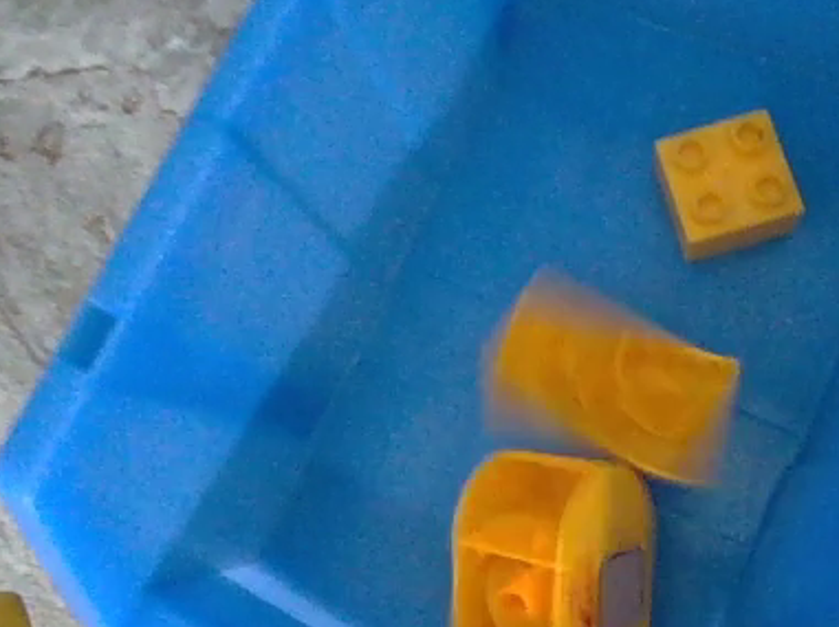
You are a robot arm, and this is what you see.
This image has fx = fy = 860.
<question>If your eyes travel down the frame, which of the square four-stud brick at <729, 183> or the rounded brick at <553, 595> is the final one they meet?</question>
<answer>the rounded brick</answer>
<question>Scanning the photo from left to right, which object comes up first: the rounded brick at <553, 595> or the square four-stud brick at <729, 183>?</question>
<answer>the rounded brick</answer>
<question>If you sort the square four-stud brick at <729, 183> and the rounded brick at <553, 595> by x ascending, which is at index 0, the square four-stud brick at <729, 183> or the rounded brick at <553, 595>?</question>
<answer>the rounded brick</answer>
